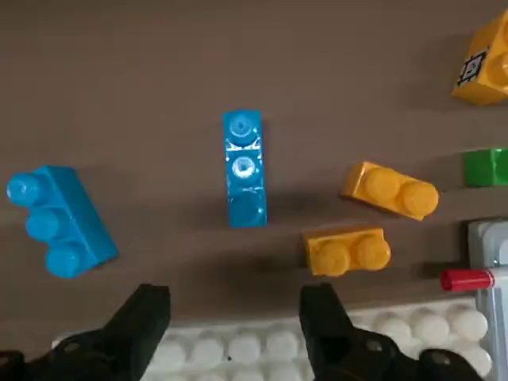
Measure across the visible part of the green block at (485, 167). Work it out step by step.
True size ≈ 3.1 cm
Edges: (485, 149), (485, 186)
Apparent size = 186 - 149 = 37 px
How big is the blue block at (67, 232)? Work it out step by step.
True size ≈ 9.2 cm
Edges: (34, 170), (87, 269)
Apparent size = √((87 - 34)² + (269 - 170)²) = 112 px
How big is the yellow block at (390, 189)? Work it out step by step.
True size ≈ 7.3 cm
Edges: (348, 175), (436, 205)
Apparent size = √((436 - 348)² + (205 - 175)²) = 93 px
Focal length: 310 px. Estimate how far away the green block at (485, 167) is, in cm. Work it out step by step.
Distance = focal length · true size / apparent size = 310 · 3.1 / 37 = 26.0 cm
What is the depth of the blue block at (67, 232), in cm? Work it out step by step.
Distance = focal length · true size / apparent size = 310 · 9.2 / 112 = 25.5 cm
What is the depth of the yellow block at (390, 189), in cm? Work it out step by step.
Distance = focal length · true size / apparent size = 310 · 7.3 / 93 = 24.3 cm
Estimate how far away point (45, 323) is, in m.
0.296
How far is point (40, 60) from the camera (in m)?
0.291
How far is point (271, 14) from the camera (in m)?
0.286
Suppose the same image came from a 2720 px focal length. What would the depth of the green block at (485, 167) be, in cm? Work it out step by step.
Distance = focal length · true size / apparent size = 2720 · 3.1 / 37 = 227.9 cm
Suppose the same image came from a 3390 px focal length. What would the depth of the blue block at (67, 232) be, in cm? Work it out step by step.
Distance = focal length · true size / apparent size = 3390 · 9.2 / 112 = 278.5 cm
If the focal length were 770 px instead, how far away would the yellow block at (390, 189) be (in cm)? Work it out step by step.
Distance = focal length · true size / apparent size = 770 · 7.3 / 93 = 60.4 cm
